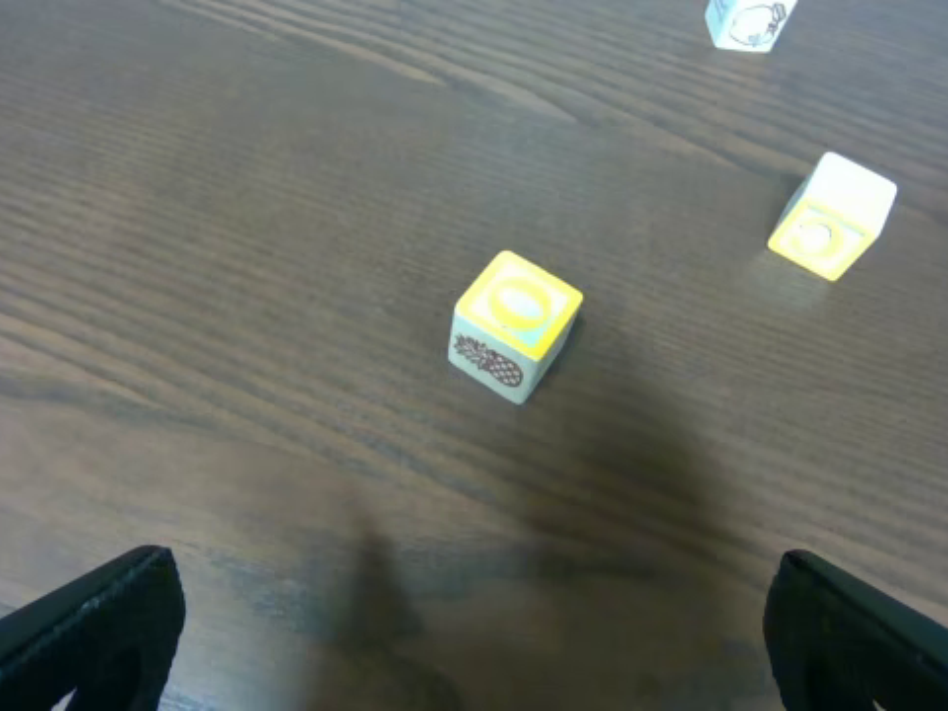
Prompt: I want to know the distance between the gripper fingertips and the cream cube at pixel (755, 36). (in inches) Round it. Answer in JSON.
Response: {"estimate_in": 13}

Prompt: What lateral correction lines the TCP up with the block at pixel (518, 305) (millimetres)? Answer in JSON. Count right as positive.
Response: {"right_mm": 15}

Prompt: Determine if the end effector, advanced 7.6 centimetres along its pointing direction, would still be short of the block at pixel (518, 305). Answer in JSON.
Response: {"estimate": true}

